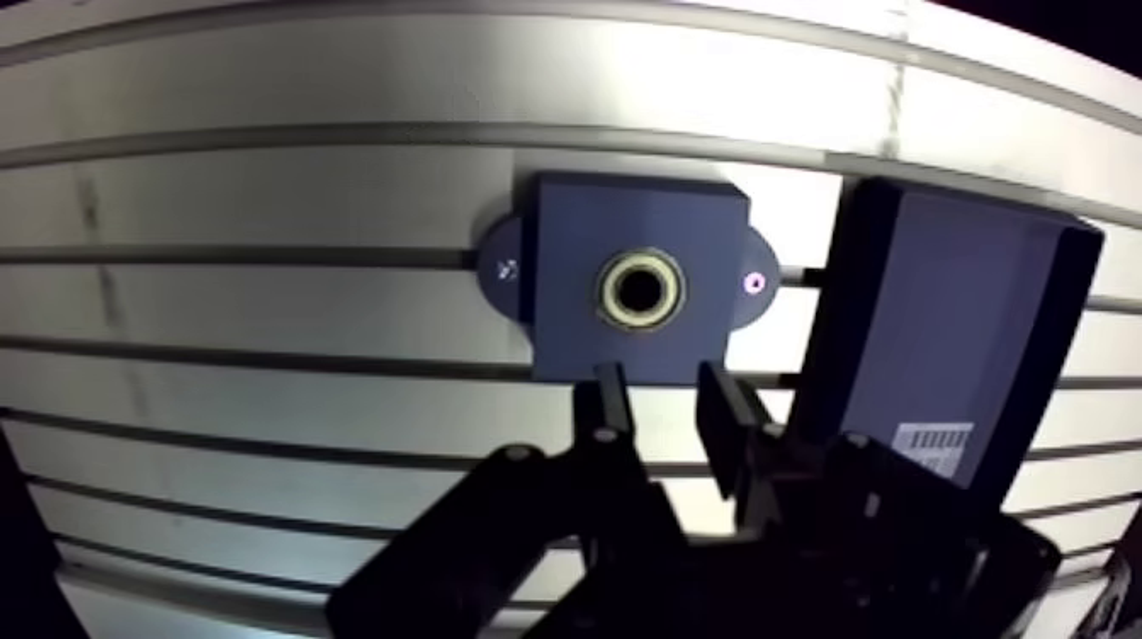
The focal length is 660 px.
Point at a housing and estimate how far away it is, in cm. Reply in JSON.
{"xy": [561, 238], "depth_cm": 22.6}
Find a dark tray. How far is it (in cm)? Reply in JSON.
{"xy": [952, 323], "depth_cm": 26.0}
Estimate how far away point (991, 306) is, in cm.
25.6
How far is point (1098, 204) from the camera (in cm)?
24.4
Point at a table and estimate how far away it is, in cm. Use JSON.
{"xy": [255, 204], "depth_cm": 24.3}
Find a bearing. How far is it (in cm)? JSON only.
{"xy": [641, 293], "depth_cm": 23.4}
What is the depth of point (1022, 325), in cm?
26.0
